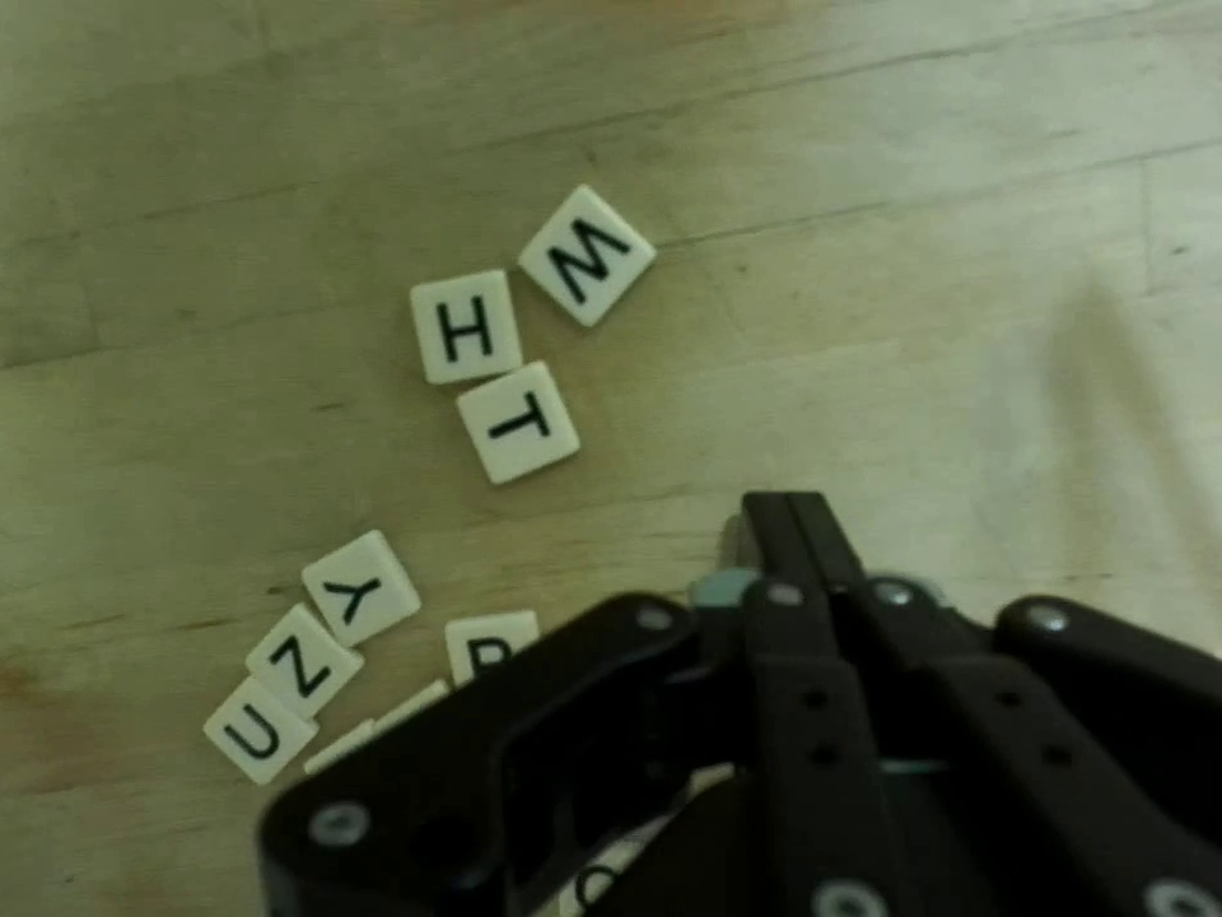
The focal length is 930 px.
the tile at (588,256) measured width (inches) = 0.7
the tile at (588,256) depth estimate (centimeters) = 17.0
